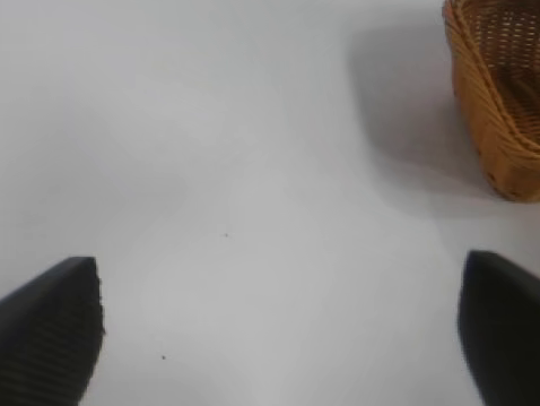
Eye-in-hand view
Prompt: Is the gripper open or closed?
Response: Open

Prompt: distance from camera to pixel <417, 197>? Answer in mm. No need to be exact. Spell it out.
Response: four hundred fifty-seven millimetres

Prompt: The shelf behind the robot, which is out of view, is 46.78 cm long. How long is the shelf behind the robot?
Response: 46.78 cm

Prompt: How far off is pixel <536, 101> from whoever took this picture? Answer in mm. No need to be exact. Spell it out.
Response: four hundred ninety-eight millimetres

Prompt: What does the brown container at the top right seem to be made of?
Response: Woven wicker or rattan

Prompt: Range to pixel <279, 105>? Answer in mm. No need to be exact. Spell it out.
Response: five hundred eleven millimetres

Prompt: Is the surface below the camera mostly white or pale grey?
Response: Yes, the surface is mostly a pale, whitish grey.

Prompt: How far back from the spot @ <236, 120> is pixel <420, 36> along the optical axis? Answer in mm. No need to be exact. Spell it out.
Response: seventy-six millimetres

